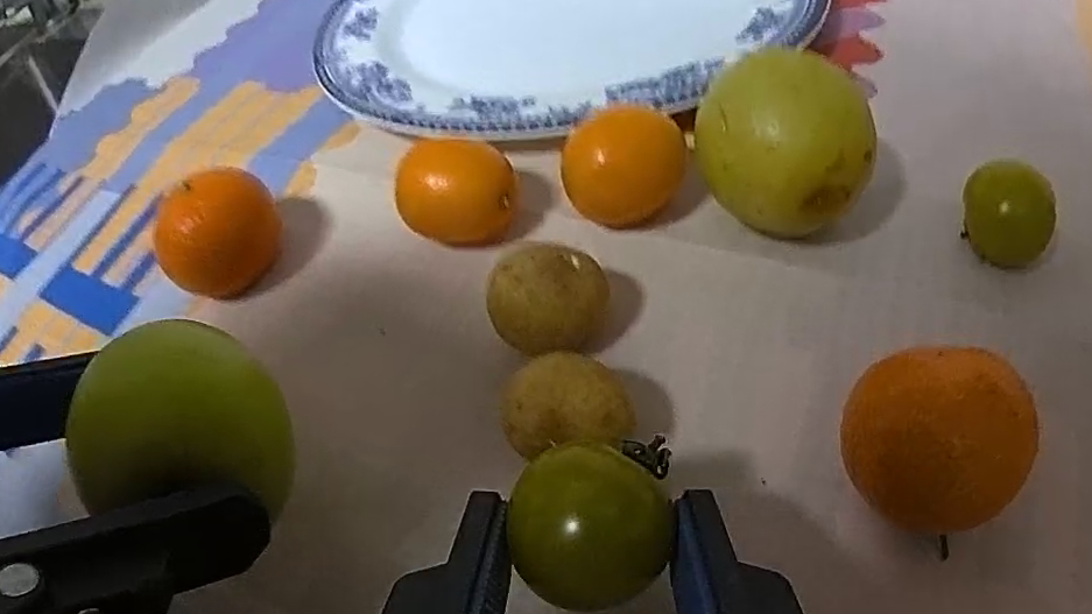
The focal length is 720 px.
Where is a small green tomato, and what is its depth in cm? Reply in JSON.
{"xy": [590, 527], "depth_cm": 10.3}
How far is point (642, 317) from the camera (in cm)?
18.2
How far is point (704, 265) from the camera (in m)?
0.19
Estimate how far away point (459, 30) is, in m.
0.29
